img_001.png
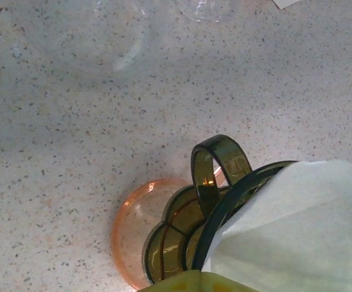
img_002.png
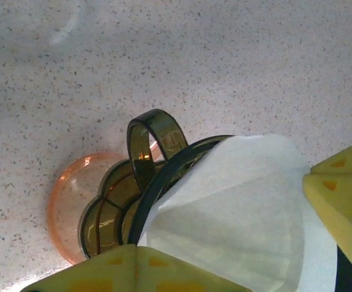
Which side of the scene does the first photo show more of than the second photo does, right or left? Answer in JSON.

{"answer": "left"}

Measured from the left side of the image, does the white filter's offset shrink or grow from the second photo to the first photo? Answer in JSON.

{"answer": "grow"}

